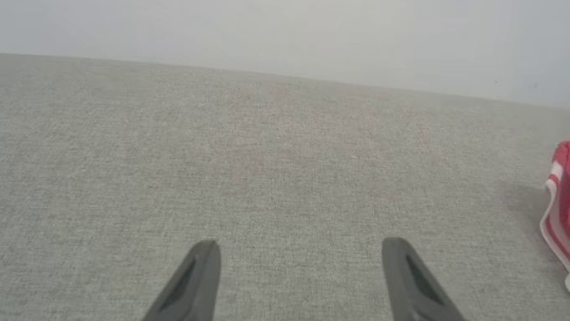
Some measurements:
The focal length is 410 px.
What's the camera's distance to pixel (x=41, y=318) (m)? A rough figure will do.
Roughly 0.17 m.
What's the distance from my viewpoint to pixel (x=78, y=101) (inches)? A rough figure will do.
Roughly 13 in.
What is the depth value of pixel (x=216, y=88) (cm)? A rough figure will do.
Roughly 36 cm.
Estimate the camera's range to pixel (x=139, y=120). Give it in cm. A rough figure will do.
Roughly 30 cm.
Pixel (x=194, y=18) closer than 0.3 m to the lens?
No.
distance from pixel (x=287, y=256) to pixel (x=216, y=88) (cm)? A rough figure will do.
Roughly 21 cm.
